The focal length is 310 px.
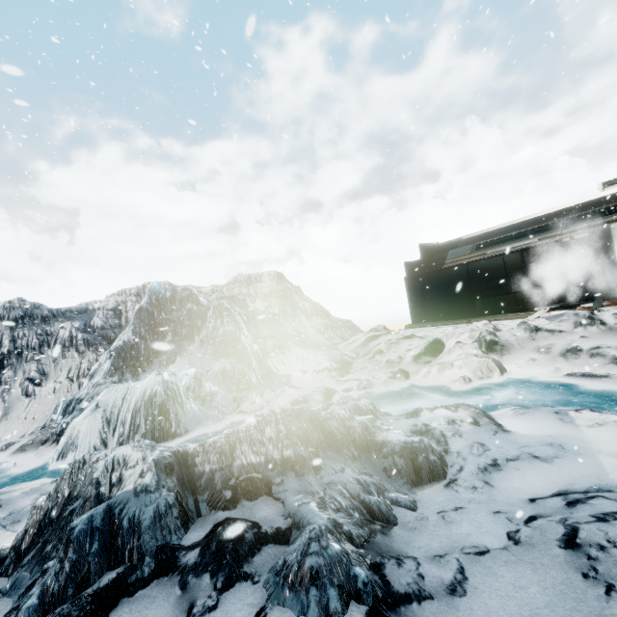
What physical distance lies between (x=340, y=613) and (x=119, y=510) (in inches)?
85.4

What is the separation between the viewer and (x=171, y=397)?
7.77 m

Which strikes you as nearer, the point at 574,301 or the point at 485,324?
the point at 485,324

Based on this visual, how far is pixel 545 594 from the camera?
85.1 inches

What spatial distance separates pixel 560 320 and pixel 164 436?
36.8 feet

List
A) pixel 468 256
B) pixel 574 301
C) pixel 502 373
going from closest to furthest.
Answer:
pixel 502 373 → pixel 574 301 → pixel 468 256

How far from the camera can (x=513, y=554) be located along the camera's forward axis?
250cm

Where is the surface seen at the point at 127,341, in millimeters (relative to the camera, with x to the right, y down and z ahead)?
(-7018, 1291, 11977)

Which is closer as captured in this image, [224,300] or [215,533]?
[215,533]

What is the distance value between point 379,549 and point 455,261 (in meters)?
15.4

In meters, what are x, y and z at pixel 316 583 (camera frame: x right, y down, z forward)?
(0.06, 1.86, 2.09)

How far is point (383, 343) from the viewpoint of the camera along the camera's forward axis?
40.1 ft

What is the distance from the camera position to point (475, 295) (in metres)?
14.6

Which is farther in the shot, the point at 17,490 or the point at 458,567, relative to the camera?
the point at 17,490

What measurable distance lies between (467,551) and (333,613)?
1.33 metres

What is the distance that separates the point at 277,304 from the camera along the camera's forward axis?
17.2 m

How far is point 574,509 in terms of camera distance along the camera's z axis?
2.79 meters

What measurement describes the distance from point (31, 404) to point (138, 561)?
1217 centimetres

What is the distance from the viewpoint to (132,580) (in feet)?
8.05

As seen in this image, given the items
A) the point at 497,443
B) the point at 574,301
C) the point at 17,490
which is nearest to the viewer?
the point at 497,443

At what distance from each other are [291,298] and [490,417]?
13725mm

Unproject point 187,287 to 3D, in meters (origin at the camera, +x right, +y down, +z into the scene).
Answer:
(-6.17, -1.06, 15.73)

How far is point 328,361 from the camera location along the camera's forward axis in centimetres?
1180
